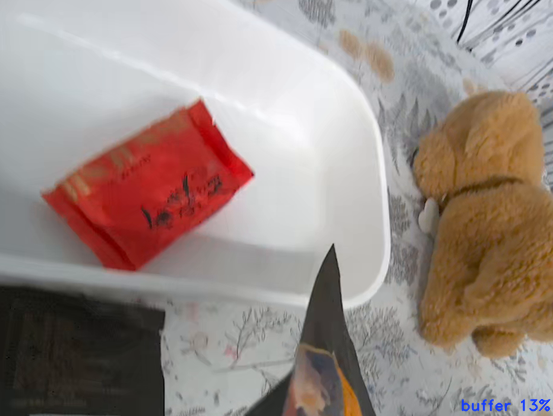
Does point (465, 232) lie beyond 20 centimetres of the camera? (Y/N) Y
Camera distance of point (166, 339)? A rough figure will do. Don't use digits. Twenty-four centimetres
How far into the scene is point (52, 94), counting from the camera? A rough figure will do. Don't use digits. Twenty-five centimetres
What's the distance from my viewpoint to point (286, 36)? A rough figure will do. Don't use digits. Twenty-eight centimetres
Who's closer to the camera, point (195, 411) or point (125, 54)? Point (195, 411)
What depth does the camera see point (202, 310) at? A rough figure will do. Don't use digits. Twenty-five centimetres
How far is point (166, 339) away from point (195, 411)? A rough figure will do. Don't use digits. Four centimetres
